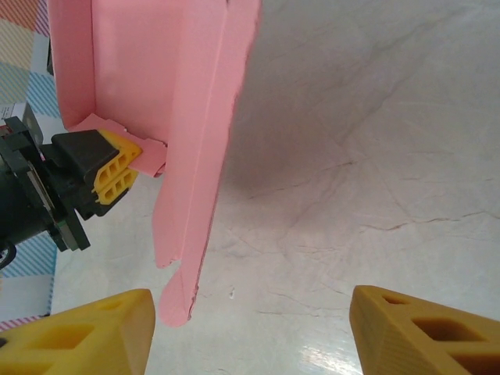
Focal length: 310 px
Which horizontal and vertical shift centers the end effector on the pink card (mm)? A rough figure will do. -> Needs 85 mm to the left and 48 mm up to point at the pink card.
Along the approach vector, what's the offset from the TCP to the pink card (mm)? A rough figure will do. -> 215 mm in the pointing direction.
